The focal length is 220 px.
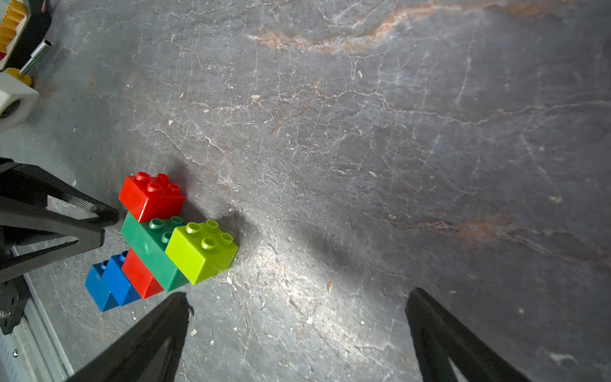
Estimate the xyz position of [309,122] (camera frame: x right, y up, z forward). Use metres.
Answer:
(0.002, 0.042, 0.144)

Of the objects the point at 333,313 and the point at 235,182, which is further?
the point at 235,182

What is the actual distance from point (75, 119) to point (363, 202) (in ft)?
1.113

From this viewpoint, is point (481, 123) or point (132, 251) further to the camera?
point (132, 251)

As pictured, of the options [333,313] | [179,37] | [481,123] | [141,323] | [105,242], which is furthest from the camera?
[105,242]

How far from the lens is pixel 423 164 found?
0.121 meters

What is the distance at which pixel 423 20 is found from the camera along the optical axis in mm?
122

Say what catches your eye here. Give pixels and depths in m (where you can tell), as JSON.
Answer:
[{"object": "yellow-handled screwdriver", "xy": [21, 76]}, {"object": "dark green bar", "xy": [146, 241], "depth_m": 0.155}]

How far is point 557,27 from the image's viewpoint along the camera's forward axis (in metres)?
0.103

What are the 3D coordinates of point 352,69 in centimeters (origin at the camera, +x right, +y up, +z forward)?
(2.8, 6.8, 13.5)

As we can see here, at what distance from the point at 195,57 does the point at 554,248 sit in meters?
0.252

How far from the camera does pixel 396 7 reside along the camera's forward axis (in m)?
0.126

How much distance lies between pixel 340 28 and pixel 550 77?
0.345 ft

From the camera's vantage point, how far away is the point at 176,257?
0.140m

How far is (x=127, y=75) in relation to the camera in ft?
0.709

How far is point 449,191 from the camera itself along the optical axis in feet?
0.384

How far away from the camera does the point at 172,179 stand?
0.189m

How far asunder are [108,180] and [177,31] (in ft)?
0.513
